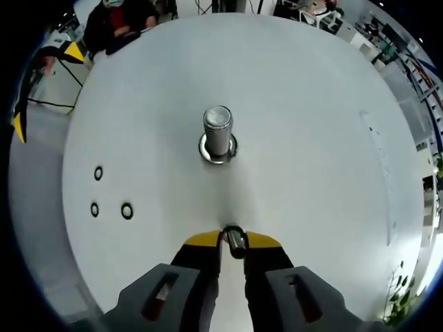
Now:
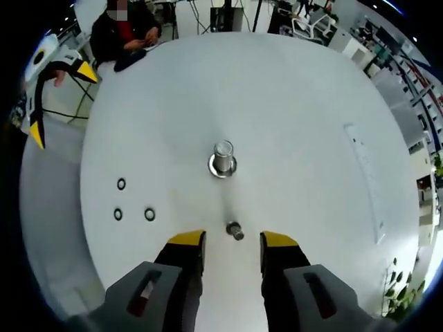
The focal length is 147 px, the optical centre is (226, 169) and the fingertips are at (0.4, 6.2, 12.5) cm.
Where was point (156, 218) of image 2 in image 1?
[134, 215]
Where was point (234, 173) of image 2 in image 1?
[234, 157]
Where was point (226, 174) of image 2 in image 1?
[223, 159]
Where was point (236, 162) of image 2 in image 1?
[236, 143]
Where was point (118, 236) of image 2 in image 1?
[95, 234]
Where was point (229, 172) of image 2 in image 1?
[227, 156]
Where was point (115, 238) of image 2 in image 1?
[92, 236]
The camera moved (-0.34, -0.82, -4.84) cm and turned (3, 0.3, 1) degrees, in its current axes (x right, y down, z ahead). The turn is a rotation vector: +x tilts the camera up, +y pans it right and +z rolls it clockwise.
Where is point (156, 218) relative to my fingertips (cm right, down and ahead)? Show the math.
Same point in image 1: (134, 215)
Lens distortion: too large to triangulate
Depth ≈ 17.5 cm
Right of the camera ≈ -9.5 cm
Down from the camera ≈ 6.6 cm
Offset = (right, down, depth) − fingertips = (-9.5, 6.6, 17.5) − (0.4, 6.2, 12.5) = (-9.9, 0.4, 5.0) cm
Between the fingers? no
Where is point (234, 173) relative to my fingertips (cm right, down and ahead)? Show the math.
Same point in image 1: (234, 157)
Lens distortion: small
Corrected for the turn = (234, 157) rotated by (-3, -0.3, -1) degrees = (233, 165)
Parallax in y = 165 − 173 = -8 px, too small to triangulate
Depth ≈ 19.7 cm
Right of the camera = (x − centre x) × depth / focal length = (234 − 226) × 19.7 / 147 = 1.1 cm
Down from the camera = (y − centre y) × depth / focal length = (173 − 169) × 19.7 / 147 = 0.5 cm
Offset = (right, down, depth) − fingertips = (1.1, 0.5, 19.7) − (0.4, 6.2, 12.5) = (0.7, -5.7, 7.2) cm
Between the fingers? no
